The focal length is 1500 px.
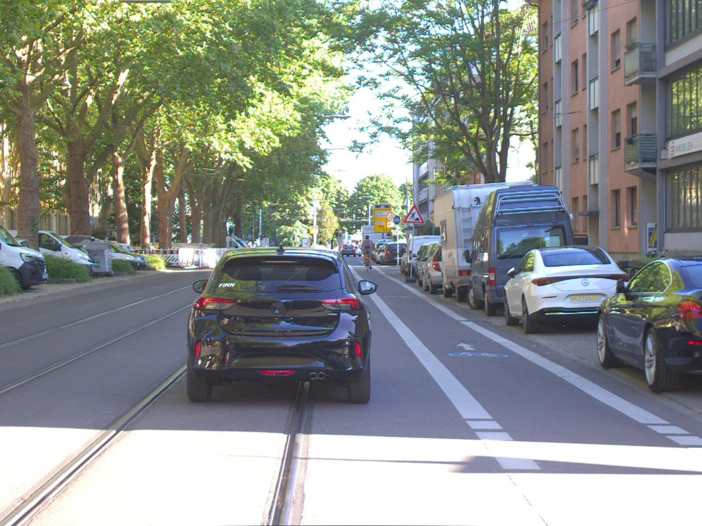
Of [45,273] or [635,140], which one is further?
[635,140]

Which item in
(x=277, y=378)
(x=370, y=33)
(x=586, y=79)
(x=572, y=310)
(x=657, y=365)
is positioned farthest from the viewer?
(x=370, y=33)

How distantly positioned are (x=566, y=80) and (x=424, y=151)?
8100mm

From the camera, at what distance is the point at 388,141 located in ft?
228

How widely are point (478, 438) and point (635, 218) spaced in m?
42.9

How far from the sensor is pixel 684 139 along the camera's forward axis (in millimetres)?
46247

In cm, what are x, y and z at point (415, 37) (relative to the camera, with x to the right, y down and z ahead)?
(289, -1001, 6727)

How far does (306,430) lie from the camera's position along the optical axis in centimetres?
1243

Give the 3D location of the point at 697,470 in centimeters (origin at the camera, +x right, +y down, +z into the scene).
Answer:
(236, 140, 1026)

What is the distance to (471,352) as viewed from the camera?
2074 cm

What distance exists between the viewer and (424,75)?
66740 mm

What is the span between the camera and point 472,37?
67.5 m

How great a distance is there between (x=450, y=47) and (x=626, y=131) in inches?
518

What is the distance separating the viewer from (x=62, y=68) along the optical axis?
6316 centimetres

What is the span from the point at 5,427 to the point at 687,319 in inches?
262

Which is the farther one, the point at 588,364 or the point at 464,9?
the point at 464,9

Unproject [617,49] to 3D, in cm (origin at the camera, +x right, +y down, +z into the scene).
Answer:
(994, -791, 5615)

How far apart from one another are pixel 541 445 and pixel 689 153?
34439 mm

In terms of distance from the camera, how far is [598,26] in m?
60.9

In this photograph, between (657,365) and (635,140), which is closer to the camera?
(657,365)

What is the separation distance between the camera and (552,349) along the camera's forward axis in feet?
71.6

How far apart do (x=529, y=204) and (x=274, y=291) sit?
55.5 ft

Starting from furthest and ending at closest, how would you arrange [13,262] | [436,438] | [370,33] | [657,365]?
[370,33]
[13,262]
[657,365]
[436,438]
